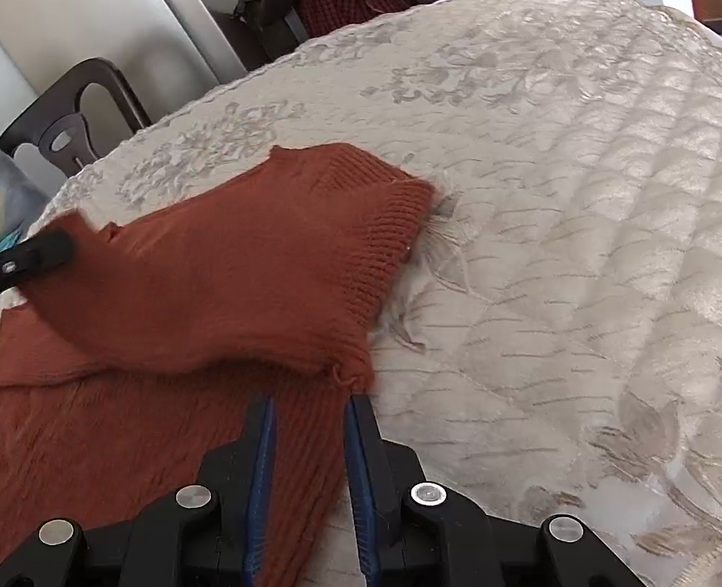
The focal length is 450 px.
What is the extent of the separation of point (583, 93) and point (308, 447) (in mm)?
242

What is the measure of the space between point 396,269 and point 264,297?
0.189ft

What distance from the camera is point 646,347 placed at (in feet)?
0.412

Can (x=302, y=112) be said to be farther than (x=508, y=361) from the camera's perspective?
Yes

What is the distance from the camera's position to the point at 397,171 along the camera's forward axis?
0.227 metres

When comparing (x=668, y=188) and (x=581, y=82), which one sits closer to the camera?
(x=668, y=188)

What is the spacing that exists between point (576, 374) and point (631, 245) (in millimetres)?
61

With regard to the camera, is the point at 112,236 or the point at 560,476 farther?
the point at 112,236

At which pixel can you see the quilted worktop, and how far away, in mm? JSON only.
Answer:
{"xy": [640, 258], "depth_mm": 147}

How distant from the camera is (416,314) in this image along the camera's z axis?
6.85 inches

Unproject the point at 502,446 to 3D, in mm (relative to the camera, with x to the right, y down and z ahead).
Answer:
(43, 45, 126)

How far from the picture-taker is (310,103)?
0.376 m

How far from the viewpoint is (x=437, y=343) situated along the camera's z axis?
16.1cm

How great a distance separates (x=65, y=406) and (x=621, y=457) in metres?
0.267

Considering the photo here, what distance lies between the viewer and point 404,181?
21.4 cm

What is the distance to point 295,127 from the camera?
1.157ft

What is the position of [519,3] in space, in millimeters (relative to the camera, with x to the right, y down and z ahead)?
(169, -288, 368)

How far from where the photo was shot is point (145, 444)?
17.0 cm
